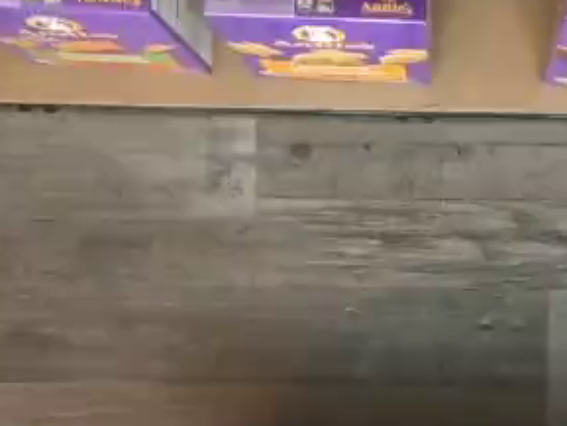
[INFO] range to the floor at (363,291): 98.2 centimetres
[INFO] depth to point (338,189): 99.2 centimetres
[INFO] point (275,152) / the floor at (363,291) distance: 13.8 centimetres
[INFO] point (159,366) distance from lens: 100.1 centimetres
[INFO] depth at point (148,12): 76.2 centimetres
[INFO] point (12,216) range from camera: 102.8 centimetres
